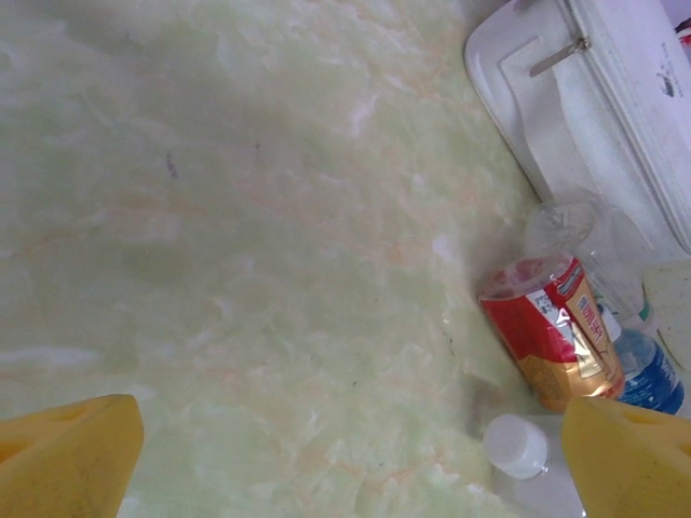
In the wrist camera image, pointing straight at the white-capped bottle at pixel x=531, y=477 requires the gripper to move down.
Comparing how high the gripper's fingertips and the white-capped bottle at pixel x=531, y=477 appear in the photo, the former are higher.
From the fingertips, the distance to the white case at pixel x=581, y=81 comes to 29.8 cm.
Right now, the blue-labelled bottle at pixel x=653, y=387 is 29.6 cm from the gripper tips.
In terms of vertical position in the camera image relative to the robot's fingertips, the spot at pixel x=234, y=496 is further down.
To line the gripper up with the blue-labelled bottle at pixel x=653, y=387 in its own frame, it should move 21.1 cm right and 14.9 cm down.
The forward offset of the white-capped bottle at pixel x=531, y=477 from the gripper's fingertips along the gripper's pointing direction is 7.5 cm.
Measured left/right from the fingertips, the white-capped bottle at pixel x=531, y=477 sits 9.9 cm right.
